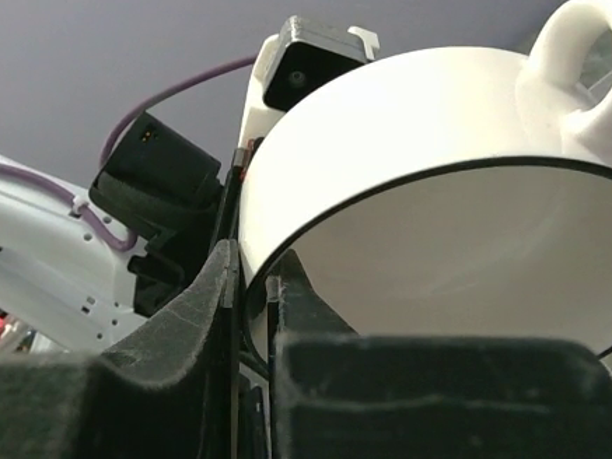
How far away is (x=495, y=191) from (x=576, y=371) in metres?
0.13

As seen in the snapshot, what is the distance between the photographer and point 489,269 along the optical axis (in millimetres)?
176

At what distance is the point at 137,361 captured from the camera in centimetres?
7.0

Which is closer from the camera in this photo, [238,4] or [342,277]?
[342,277]

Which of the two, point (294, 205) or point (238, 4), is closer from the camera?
point (294, 205)

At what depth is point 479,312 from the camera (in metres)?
0.18

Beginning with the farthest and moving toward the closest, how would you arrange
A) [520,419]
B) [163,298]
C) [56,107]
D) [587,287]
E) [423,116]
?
[56,107]
[163,298]
[587,287]
[423,116]
[520,419]

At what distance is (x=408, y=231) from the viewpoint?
0.557 feet

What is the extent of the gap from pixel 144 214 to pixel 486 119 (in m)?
0.25

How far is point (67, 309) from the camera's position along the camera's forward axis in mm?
459

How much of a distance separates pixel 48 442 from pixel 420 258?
15.5cm

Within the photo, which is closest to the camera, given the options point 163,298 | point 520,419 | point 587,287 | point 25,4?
point 520,419

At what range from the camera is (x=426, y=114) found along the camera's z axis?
0.12 meters

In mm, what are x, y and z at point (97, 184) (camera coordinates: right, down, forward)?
(-126, -27, 325)

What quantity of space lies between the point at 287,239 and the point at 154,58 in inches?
25.01

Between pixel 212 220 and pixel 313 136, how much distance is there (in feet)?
0.68

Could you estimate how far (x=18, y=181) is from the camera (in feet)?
1.26

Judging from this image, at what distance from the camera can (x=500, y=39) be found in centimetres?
74.0

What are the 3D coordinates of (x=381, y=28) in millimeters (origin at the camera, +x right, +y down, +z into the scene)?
(99, -263, 708)

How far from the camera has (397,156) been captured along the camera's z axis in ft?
0.37

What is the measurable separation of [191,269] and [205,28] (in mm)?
426

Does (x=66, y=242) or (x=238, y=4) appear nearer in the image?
(x=66, y=242)

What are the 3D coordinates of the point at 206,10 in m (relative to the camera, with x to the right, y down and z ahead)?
(-0.124, -0.273, 0.663)
